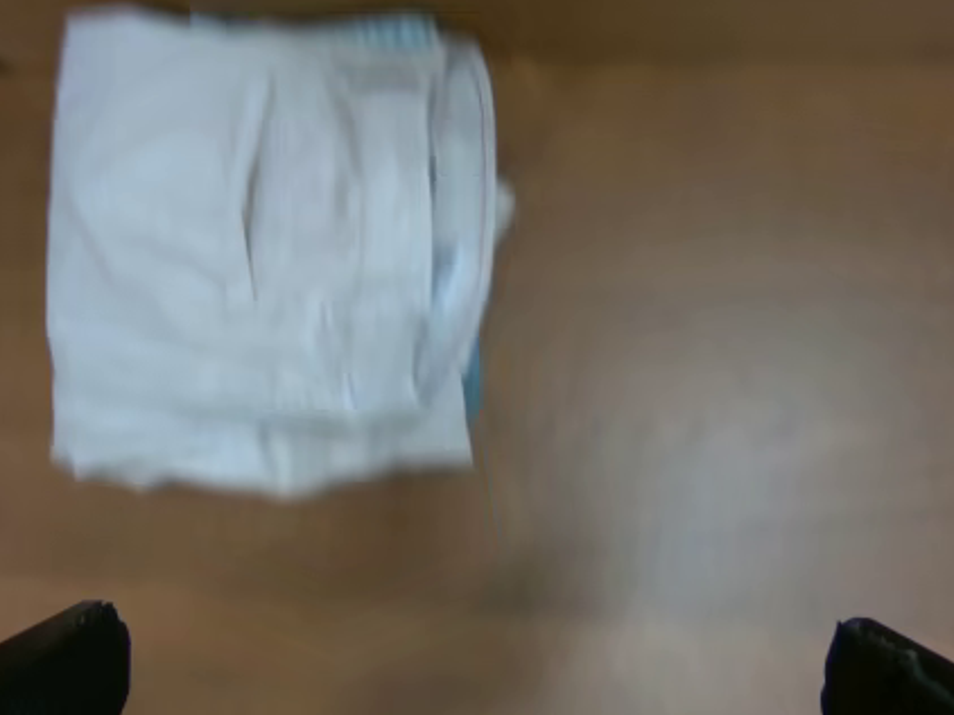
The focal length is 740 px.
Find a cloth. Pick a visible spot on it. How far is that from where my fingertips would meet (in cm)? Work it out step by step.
Where the fingertips would meet: at (475, 645), depth ≈ 9.5 cm
Cloth: at (276, 216), depth ≈ 41.2 cm
Ahead = object depth - fingertip depth = 41.2 - 9.5 = 31.7 cm
Right of the fingertips ≈ -11.5 cm
Down from the fingertips ≈ -12.8 cm
Distance = √(ahead² + right² + down²) = √(31.7² + (-11.5)² + (-12.8)²) = 36.1 cm
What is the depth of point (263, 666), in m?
0.45
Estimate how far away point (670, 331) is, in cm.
46.5
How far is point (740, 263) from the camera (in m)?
0.47
